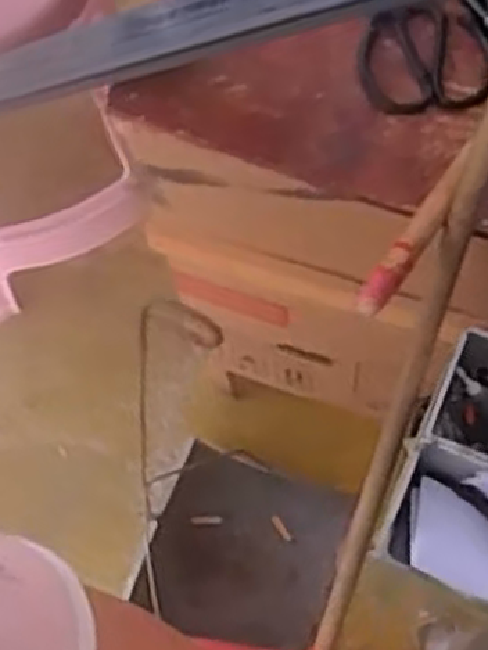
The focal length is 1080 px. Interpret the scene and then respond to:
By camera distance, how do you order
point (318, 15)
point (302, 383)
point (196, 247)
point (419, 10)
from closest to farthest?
1. point (318, 15)
2. point (419, 10)
3. point (196, 247)
4. point (302, 383)

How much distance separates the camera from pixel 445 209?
2.663 ft

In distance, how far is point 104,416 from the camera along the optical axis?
1.50m

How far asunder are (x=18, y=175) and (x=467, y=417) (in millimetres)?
1057

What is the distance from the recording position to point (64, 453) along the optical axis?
1.49m

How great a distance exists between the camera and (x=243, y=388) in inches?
59.10

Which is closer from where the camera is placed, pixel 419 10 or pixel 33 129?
pixel 419 10

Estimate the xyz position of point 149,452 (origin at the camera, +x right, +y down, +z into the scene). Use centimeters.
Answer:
(-13.1, 17.7, 150.0)

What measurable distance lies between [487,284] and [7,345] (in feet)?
2.75

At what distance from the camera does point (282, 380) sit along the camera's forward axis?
133.6 cm

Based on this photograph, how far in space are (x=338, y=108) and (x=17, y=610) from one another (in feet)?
1.91

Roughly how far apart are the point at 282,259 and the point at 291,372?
0.30 m

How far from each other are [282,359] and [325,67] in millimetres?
469

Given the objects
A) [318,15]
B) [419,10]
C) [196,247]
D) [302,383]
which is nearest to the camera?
[318,15]

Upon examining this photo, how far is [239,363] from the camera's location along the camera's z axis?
135.5cm

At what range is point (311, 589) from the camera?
1.42 meters

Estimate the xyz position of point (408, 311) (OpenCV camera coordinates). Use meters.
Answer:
(0.144, -0.012, 0.951)

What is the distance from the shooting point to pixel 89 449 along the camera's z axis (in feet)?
4.88

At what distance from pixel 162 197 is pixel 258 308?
0.688ft

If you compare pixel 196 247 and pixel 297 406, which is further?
pixel 297 406

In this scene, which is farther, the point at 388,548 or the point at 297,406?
the point at 297,406

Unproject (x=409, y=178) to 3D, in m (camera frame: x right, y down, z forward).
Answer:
(0.128, -0.113, 0.835)

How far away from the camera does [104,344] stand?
153.2cm
